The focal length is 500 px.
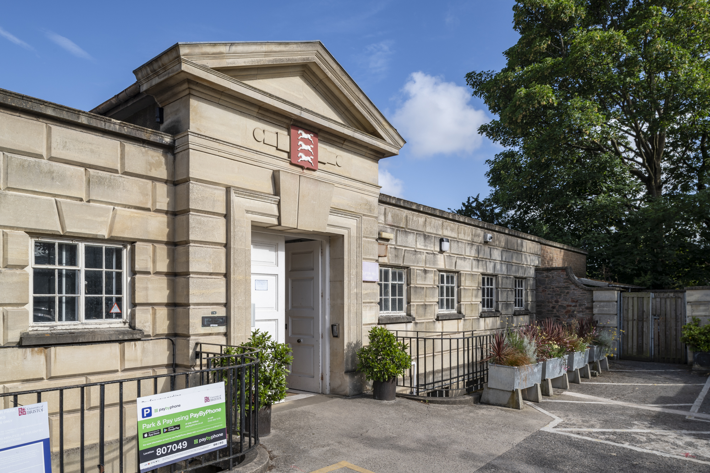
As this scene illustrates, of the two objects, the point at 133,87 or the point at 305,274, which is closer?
the point at 133,87

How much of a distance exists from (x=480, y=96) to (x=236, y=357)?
71.2ft

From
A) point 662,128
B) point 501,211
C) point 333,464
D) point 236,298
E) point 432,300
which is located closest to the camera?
point 333,464

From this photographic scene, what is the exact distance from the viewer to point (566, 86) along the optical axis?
20.9 m

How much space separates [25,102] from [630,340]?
15.7 meters

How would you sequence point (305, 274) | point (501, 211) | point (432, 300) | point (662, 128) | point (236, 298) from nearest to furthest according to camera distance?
point (236, 298), point (305, 274), point (432, 300), point (662, 128), point (501, 211)

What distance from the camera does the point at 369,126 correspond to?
29.6ft

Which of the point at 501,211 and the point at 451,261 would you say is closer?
the point at 451,261

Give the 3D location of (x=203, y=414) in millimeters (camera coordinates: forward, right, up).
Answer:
(4547, -1383, -1634)

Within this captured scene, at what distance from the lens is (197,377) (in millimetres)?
6258

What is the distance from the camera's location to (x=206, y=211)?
6.42 m

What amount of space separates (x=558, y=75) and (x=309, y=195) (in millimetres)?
16367

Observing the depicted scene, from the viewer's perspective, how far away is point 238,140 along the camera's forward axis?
273 inches

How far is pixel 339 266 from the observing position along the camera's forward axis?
8492 mm

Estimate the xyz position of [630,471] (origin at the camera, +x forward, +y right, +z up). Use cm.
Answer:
(527, 292, -250)

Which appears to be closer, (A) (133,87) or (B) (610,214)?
(A) (133,87)

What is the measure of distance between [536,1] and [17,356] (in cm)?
2144

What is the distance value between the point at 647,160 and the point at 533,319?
11.7m

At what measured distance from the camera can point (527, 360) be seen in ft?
27.5

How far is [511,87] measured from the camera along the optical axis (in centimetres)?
2202

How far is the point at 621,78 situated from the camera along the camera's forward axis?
62.3ft

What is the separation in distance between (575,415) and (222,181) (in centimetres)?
635

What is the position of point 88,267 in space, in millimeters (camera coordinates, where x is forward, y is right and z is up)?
(5648, -3025, -351)
